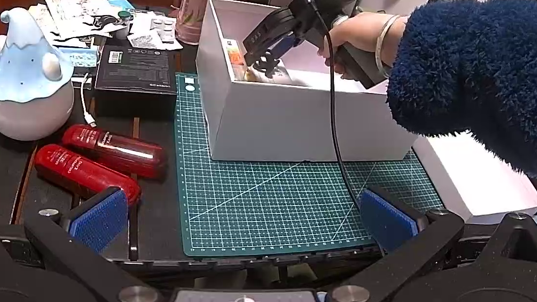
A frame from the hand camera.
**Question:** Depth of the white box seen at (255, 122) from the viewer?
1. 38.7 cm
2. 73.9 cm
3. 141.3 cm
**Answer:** 1

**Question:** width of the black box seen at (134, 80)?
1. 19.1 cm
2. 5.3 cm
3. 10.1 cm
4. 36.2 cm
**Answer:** 3

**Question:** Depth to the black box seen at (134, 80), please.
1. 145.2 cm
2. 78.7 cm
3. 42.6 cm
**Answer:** 3

